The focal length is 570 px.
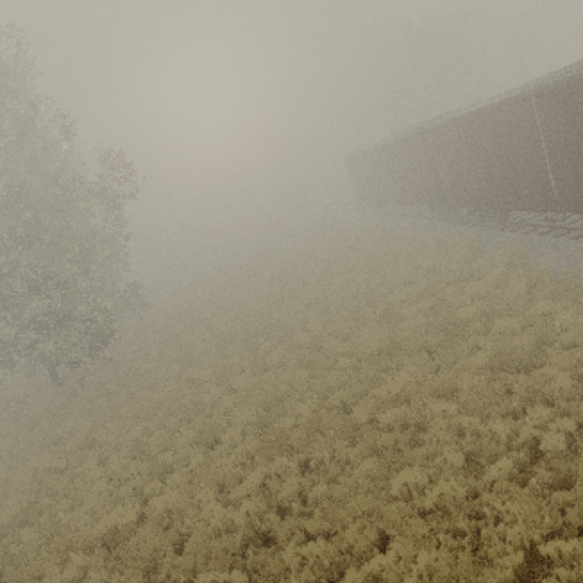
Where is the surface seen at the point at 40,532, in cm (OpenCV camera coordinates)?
(-591, 569, 1310)

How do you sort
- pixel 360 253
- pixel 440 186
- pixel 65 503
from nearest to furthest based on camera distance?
1. pixel 65 503
2. pixel 440 186
3. pixel 360 253

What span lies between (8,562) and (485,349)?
1154 centimetres

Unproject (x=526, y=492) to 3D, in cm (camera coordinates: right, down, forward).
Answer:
(349, 300, 814)

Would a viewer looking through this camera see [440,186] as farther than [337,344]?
Yes

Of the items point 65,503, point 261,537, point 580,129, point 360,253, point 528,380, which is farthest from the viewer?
point 360,253

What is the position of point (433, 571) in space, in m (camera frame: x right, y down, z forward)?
(1.90, 3.74, 7.25)

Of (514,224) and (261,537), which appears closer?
(261,537)

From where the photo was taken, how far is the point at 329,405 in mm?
13306

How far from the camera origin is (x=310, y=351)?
61.2 feet

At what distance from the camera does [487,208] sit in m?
24.2

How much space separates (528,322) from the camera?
1392 cm

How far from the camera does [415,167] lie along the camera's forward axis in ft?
96.6

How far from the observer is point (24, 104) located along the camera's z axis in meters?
23.5

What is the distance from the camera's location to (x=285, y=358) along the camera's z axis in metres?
18.2

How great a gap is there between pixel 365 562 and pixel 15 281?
1908 centimetres

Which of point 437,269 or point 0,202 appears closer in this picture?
point 437,269

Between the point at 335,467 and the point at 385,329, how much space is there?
7526 mm

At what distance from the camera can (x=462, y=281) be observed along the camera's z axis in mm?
19733

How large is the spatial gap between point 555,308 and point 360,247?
2019cm

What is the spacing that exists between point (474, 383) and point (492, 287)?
7.08 metres

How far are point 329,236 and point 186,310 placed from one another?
41.2 feet
